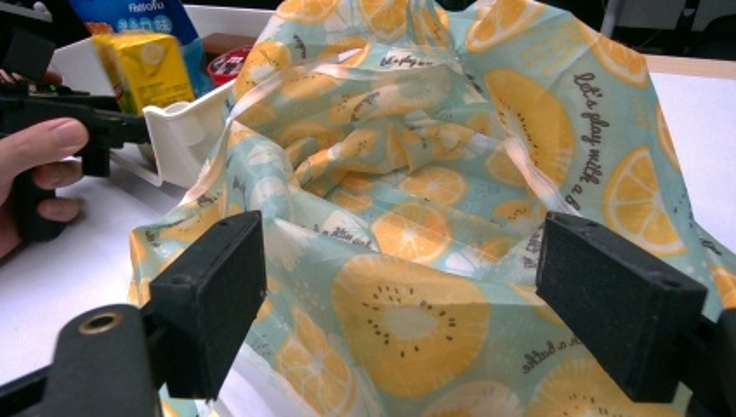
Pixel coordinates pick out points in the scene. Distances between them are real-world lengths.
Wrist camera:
Pixel [302, 370] and pixel [26, 200] sit about 0.259m from each other.
The range from the camera to pixel [679, 237] is 0.113m.
As far as I can tell, pixel [544, 372] is 0.121m from the camera.
Between pixel [629, 54] and pixel [143, 120], the one that lies farther from the camera is pixel [143, 120].
Comparing how far pixel [714, 377] and pixel [302, 370] are from the camera, the nearer is pixel [714, 377].
The distance from the camera to pixel [26, 200] is 0.272m.
